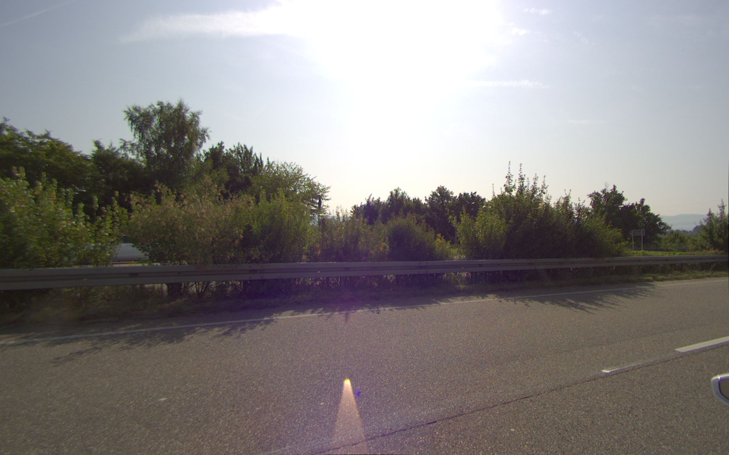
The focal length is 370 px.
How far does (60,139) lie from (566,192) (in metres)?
26.4

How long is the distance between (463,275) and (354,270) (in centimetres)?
388

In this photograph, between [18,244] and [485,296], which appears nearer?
[18,244]

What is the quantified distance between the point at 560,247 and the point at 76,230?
39.7ft

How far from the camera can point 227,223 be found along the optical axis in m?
7.13

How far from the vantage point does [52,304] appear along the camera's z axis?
622 cm

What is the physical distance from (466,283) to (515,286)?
4.19 ft

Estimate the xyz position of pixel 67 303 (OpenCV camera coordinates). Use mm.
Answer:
(-5012, 1174, 6243)

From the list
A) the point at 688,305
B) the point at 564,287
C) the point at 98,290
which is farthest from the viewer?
the point at 564,287

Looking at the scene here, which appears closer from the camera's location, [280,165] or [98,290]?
[98,290]

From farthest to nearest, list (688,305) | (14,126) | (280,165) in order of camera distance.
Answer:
(280,165)
(14,126)
(688,305)

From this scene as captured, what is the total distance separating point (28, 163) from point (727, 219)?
3531 cm

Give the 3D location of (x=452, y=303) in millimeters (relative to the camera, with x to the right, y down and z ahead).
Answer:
(1725, 1442, 7610)

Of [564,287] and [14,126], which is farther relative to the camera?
[14,126]

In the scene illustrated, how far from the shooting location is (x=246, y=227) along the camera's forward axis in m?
7.61

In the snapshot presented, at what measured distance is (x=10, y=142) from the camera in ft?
69.9

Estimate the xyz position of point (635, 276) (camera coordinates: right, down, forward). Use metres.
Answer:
(9.02, 1.50, 12.57)

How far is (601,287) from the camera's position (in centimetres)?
1033

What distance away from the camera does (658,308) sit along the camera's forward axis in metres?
7.71

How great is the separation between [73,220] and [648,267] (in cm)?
1812

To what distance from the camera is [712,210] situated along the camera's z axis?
62.5 feet

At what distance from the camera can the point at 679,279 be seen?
41.0 ft

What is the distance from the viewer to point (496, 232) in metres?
10.5
